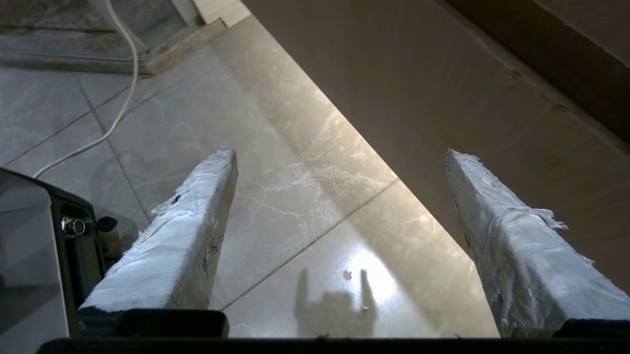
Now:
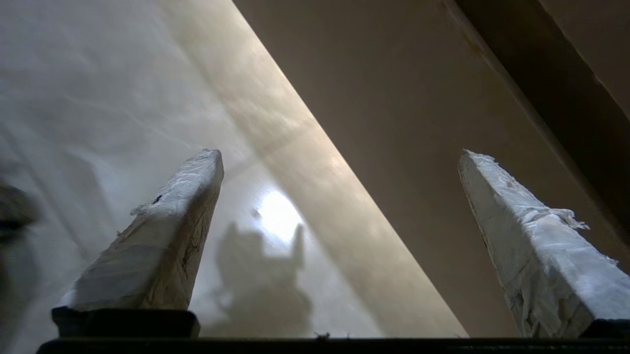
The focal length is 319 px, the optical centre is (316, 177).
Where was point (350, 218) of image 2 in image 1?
[448, 279]
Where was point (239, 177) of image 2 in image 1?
[330, 239]
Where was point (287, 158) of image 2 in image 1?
[375, 219]
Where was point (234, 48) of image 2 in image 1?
[319, 122]
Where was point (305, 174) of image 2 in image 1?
[394, 234]
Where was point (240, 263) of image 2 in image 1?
[335, 328]
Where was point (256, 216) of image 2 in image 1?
[348, 278]
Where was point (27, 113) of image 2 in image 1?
[161, 194]
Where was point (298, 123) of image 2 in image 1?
[383, 183]
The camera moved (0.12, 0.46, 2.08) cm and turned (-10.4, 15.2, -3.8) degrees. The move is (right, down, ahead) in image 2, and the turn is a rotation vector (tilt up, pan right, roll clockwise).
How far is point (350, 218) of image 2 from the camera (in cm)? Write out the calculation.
Match in image 1: (448, 279)
Lens distortion: small
Corrected for the turn = (448, 279) rotated by (10.4, -15.2, 3.8) degrees = (349, 218)
Disparity in x = 349 - 350 = -1 px, too small to triangulate
Depth by eye ≈ 59.2 cm
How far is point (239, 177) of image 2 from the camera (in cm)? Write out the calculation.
Match in image 1: (330, 239)
Lens distortion: small
Corrected for the turn = (330, 239) rotated by (10.4, -15.2, 3.8) degrees = (242, 179)
Disparity in x = 242 - 239 = 3 px, too small to triangulate
Depth by eye ≈ 57.4 cm
